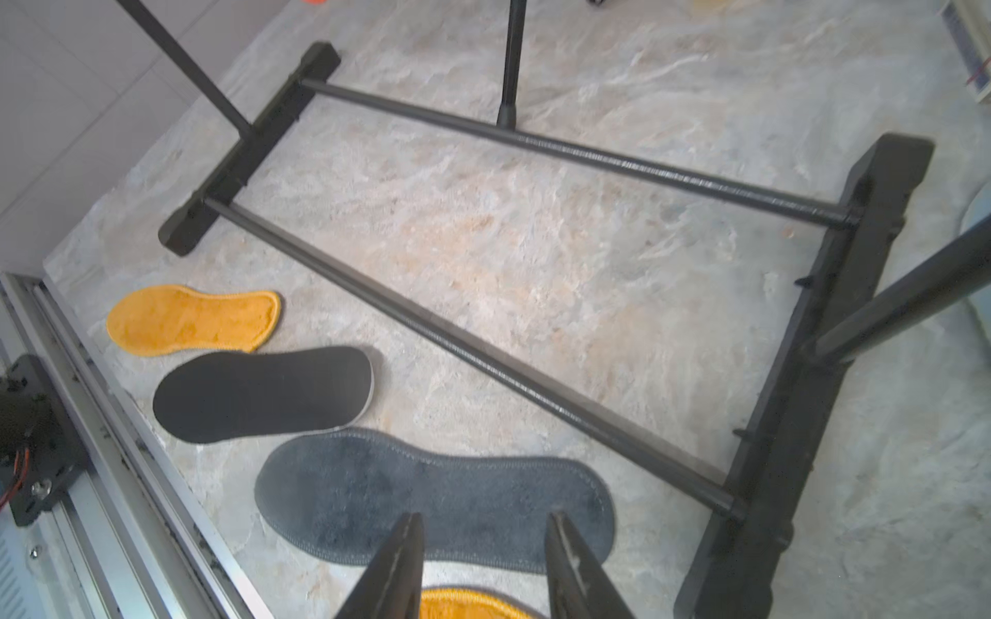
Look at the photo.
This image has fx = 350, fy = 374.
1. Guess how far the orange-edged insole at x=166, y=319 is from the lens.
Maybe 0.376 m.
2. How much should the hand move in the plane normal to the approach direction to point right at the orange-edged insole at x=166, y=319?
It's 0.343 m to the left and 0.071 m down in the gripper's frame.
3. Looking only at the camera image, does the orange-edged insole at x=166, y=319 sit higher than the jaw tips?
Yes.
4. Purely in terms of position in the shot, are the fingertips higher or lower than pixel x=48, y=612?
In the shot, the fingertips appear higher than pixel x=48, y=612.
